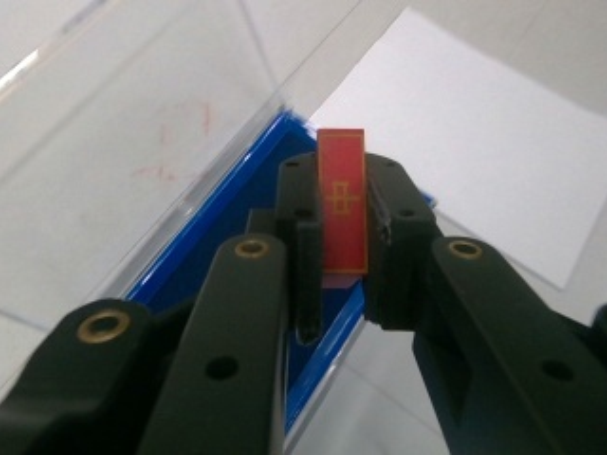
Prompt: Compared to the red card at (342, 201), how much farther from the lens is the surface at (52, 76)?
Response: 4 inches

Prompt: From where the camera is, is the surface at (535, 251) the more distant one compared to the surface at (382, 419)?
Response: yes

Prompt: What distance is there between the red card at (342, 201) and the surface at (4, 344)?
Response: 6 inches

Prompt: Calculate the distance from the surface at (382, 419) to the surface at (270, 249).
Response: 5 inches

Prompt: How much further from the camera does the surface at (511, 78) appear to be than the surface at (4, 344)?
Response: 2 inches

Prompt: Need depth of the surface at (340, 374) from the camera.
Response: 7 inches

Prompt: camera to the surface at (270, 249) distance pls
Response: 3 inches

